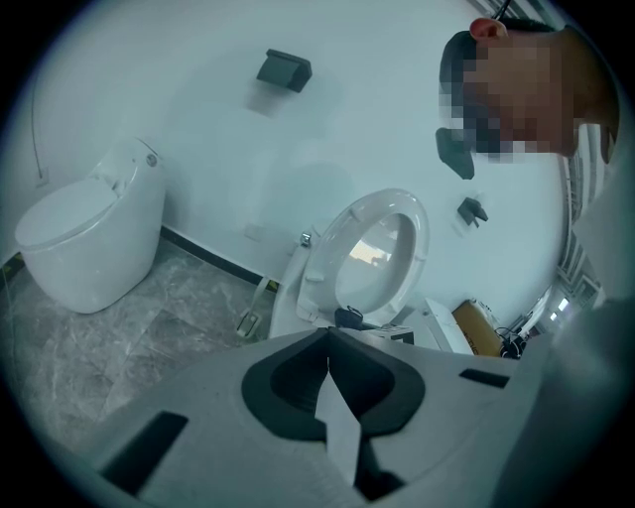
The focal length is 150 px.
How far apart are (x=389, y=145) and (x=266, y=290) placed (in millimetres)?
1018

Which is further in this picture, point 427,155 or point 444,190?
point 444,190

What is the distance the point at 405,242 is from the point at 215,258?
0.98 m

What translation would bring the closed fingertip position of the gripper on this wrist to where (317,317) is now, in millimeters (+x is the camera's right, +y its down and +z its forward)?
(-27, 124, 295)

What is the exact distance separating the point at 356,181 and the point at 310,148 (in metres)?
0.24

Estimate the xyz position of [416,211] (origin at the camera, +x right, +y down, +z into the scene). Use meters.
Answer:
(0.256, -0.118, 0.370)

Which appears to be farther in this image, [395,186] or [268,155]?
[395,186]

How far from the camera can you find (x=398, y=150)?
0.54 m

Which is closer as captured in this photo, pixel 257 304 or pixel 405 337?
pixel 405 337

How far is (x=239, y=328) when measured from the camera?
59.0cm

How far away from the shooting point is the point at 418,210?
14.59 inches

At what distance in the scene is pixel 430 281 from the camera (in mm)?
903

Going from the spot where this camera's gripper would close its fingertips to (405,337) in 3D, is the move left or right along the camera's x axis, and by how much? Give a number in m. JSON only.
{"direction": "right", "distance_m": 0.132}

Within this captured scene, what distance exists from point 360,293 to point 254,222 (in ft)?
1.94

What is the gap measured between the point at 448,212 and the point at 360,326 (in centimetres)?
78.3

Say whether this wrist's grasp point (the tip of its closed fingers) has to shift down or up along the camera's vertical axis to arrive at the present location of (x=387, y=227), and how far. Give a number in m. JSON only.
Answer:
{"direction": "up", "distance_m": 0.129}

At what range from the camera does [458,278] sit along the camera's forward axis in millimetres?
903

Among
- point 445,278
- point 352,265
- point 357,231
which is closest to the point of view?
point 357,231

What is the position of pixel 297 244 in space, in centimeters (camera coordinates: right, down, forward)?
(-13.6, -5.0, 76.3)

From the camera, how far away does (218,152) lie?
20.64 inches

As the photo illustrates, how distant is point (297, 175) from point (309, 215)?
190 millimetres

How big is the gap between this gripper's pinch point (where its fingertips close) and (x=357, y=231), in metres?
0.28

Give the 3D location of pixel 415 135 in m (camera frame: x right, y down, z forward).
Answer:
(0.401, -0.523, 0.495)

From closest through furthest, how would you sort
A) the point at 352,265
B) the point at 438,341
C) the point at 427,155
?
the point at 352,265 → the point at 427,155 → the point at 438,341

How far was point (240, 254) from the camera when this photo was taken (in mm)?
792

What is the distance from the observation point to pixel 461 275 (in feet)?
2.92

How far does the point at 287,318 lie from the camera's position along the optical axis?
380 millimetres
